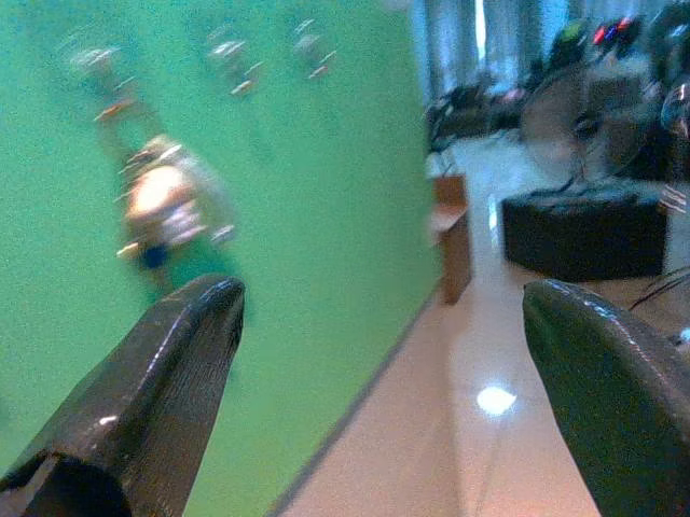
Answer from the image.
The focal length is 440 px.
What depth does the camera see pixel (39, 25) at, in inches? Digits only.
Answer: 7.2
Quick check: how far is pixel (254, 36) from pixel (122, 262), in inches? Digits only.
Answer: 6.8
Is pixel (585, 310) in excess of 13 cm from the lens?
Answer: no
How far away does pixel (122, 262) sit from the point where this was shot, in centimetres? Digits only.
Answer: 21.2
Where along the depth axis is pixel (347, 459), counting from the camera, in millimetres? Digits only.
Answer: 411
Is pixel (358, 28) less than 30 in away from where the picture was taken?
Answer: yes
